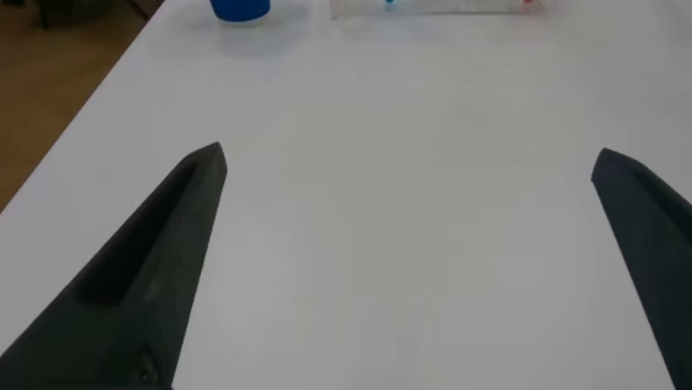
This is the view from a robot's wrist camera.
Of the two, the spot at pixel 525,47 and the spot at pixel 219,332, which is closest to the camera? spot at pixel 219,332
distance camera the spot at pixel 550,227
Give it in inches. 11.3
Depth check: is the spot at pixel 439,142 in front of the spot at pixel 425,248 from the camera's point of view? nope
